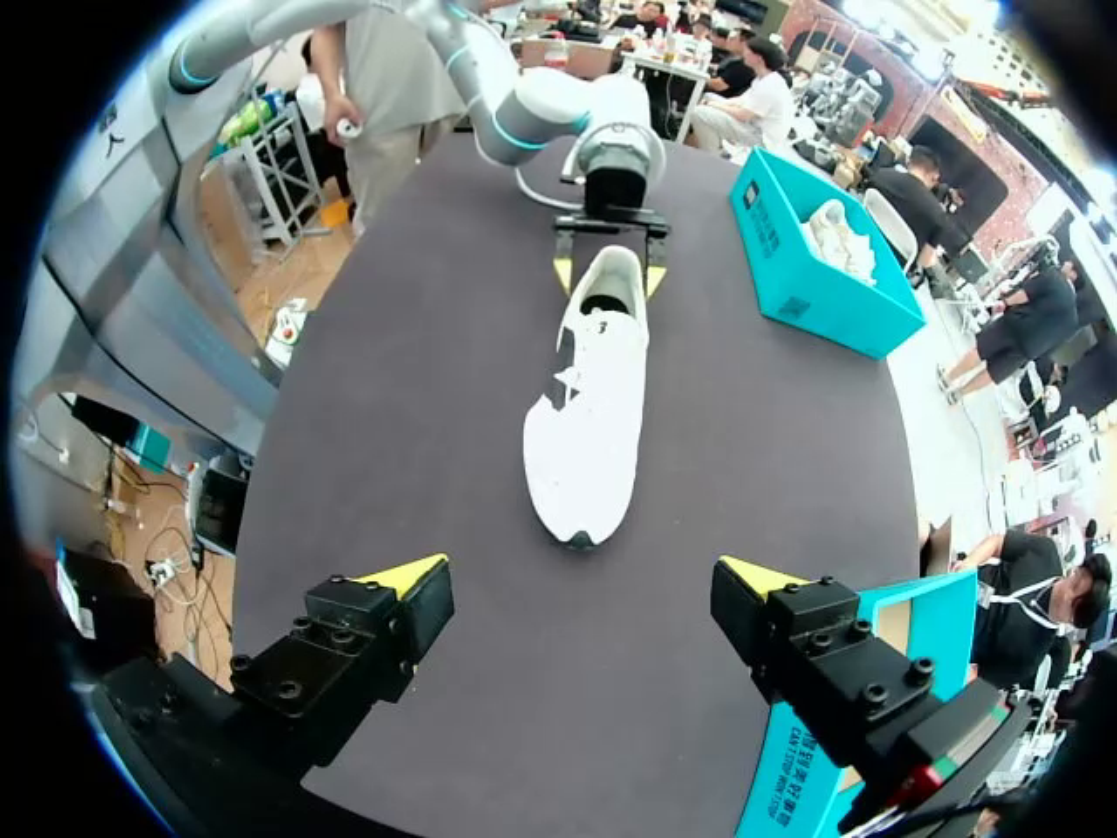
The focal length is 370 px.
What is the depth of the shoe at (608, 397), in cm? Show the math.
Real size ≈ 8.9 cm
Edges: (546, 390), (643, 402)
Size in the image = √((643 - 546)² + (402 - 390)²) = 98 px
Depth = focal length · real size / size in the image = 370 · 8.9 / 98 = 33.6 cm
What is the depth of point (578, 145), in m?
0.372
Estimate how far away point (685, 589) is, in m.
0.342
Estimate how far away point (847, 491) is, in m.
0.414
